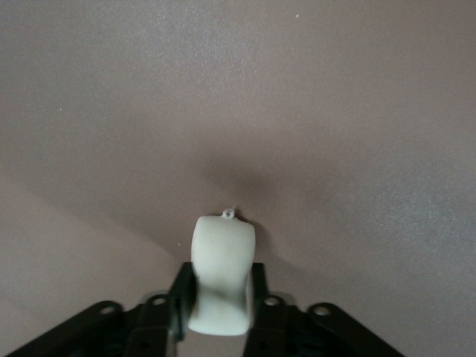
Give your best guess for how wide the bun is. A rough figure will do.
3 centimeters
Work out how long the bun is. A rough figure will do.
6 centimeters
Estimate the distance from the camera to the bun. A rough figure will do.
15 centimeters
